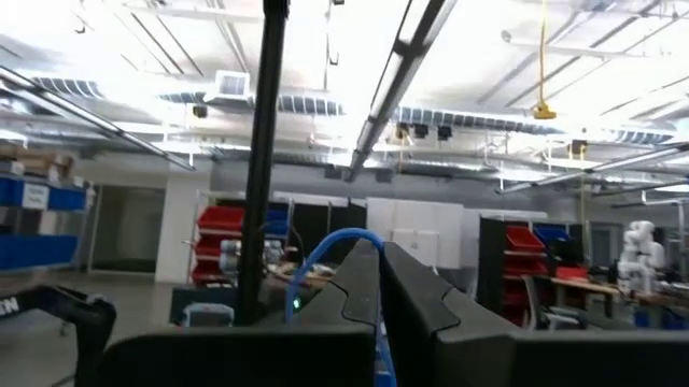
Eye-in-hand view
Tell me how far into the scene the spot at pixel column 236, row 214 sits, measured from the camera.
4.07 m

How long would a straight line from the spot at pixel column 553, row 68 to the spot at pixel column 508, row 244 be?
2.20 m

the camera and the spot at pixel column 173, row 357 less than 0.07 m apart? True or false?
true

